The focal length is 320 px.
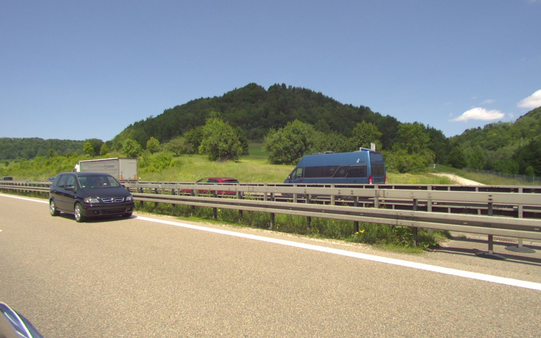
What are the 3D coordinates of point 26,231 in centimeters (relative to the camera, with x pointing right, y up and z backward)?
(-674, -168, -888)

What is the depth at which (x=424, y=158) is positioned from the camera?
15849 millimetres

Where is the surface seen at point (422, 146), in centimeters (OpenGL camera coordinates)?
(3299, 484, -6823)

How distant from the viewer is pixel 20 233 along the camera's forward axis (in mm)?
8696

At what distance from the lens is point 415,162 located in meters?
14.6

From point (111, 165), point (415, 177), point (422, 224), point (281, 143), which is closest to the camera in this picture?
point (422, 224)

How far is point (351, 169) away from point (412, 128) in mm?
59351

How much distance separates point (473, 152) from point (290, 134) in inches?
1636

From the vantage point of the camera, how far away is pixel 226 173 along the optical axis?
4711 centimetres

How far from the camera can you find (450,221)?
5755 millimetres

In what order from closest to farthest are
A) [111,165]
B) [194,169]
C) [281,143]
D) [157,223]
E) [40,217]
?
[157,223] < [40,217] < [111,165] < [194,169] < [281,143]

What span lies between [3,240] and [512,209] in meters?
11.3

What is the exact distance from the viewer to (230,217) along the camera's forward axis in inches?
406

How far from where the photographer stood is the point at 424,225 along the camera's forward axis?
5931mm

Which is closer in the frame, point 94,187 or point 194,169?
point 94,187

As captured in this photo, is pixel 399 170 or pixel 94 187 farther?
pixel 399 170

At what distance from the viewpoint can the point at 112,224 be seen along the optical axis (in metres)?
9.75

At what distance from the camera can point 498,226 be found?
5.19 metres

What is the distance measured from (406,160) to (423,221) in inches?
373

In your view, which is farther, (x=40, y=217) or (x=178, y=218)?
(x=40, y=217)

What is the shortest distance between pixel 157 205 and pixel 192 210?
2015 mm

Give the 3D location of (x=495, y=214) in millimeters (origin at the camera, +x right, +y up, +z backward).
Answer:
(4670, -914, -6500)

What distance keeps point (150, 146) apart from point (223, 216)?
224ft
